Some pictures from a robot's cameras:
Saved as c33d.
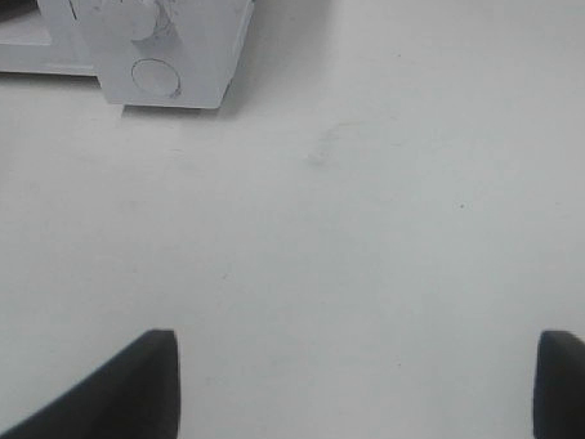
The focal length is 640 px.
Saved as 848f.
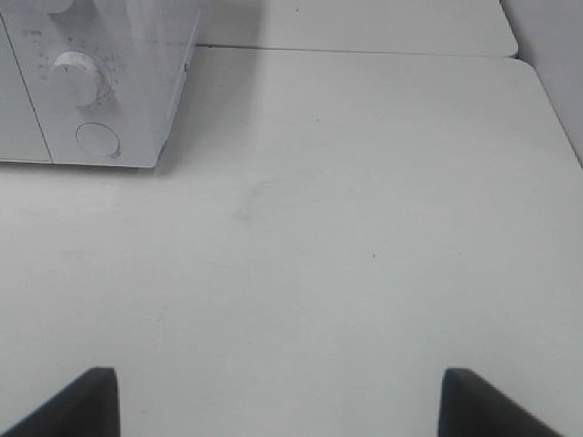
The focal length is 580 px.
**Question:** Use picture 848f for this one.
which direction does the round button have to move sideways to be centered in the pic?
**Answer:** Right.

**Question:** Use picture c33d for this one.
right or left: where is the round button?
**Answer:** Left.

